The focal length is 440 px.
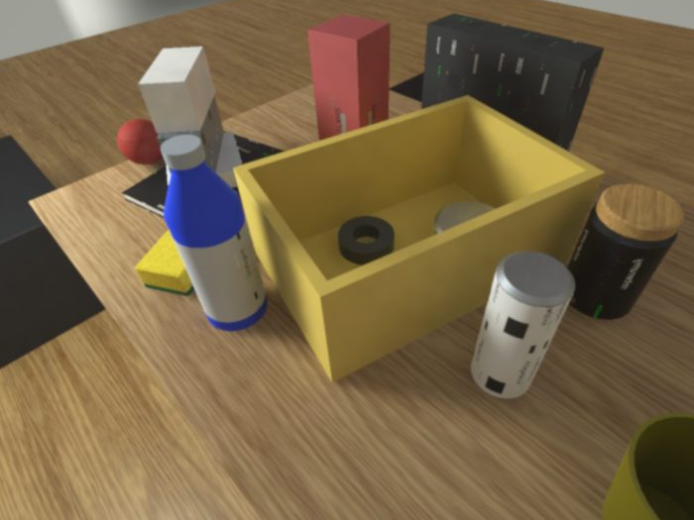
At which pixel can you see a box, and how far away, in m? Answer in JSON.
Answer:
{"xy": [177, 89], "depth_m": 0.508}

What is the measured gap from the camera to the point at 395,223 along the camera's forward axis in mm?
557

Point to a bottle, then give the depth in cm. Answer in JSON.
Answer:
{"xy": [212, 237], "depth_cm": 36.7}

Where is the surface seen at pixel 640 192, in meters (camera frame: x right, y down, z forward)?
(0.261, -0.060, 0.388)

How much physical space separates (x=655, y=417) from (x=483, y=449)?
127 mm

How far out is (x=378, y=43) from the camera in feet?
1.642

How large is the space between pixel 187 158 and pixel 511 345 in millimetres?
279

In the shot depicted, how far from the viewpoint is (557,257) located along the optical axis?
18.83 inches

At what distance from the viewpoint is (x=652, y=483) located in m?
0.322

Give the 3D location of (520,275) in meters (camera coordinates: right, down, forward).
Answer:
(0.122, 0.011, 0.308)

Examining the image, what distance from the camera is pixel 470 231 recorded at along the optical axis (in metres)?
0.365

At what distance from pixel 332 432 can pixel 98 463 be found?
1256 millimetres

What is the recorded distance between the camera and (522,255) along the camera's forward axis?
322 mm

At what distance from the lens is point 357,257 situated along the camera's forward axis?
500 millimetres

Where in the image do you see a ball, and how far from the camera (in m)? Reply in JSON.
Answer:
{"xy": [139, 142], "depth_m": 0.642}

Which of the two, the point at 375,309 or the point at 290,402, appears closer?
the point at 375,309

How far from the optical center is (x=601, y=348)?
41.7cm

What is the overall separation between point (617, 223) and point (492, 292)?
138mm

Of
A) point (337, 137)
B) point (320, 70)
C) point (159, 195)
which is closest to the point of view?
point (337, 137)

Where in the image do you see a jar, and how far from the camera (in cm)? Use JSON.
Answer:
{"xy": [622, 249], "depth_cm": 37.4}

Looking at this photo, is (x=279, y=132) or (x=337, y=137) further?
(x=279, y=132)
